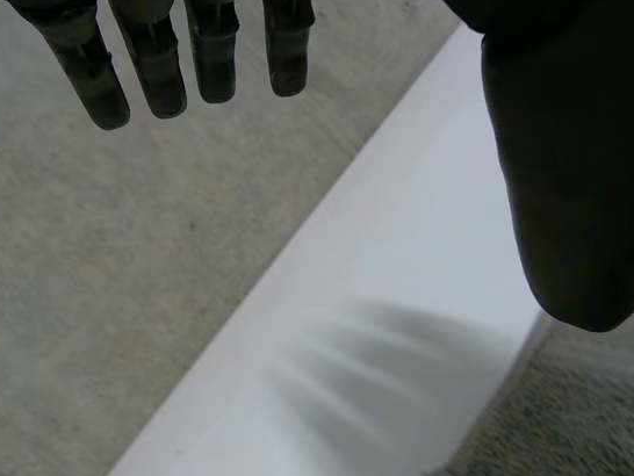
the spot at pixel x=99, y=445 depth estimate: 47.2 cm
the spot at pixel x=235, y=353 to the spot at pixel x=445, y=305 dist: 24.6 cm
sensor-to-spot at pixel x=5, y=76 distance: 43.4 cm
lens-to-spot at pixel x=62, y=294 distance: 45.6 cm
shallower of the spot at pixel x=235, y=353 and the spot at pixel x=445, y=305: The spot at pixel x=445, y=305
